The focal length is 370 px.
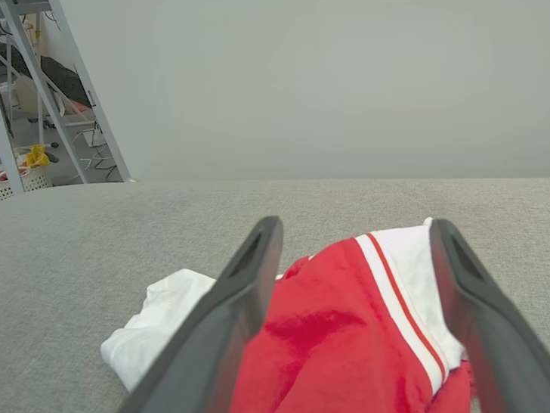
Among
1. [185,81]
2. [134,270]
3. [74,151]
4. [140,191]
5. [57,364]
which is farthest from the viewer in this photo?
[74,151]

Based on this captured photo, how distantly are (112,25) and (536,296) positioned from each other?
827 mm

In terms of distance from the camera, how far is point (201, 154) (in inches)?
32.91

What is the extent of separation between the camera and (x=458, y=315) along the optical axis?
0.078 meters

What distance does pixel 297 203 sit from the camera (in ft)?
1.435

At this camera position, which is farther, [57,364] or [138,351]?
[57,364]

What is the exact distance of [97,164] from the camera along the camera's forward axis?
1.910m

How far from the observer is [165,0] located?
0.684 metres

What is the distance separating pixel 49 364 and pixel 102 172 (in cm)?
164.8

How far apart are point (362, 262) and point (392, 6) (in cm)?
48.0

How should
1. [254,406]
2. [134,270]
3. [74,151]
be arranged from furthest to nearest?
[74,151], [134,270], [254,406]

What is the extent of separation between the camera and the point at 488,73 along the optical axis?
0.527m

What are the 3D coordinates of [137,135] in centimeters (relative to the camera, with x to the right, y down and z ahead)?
(-29.7, -15.9, 87.6)

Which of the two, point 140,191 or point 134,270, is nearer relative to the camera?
point 134,270

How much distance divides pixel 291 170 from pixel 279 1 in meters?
0.311

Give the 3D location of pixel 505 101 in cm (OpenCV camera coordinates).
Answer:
(37.0, -16.9, 53.6)

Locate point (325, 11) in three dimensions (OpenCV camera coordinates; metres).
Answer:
(0.081, -0.315, 0.582)

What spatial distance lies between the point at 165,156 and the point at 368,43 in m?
0.517

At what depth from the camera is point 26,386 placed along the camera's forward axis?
0.288 m

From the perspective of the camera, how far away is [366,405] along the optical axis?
15.1 centimetres

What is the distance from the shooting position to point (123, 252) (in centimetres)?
41.1

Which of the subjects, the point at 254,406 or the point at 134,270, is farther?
the point at 134,270
